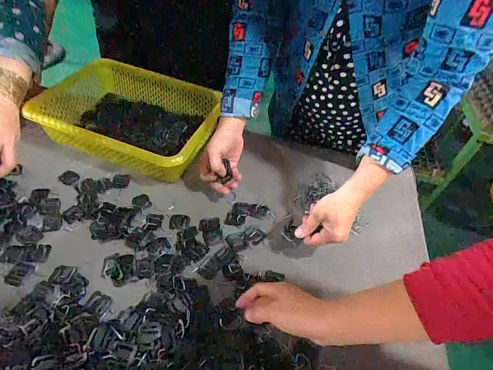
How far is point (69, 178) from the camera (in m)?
0.62
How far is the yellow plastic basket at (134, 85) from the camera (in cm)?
69.5
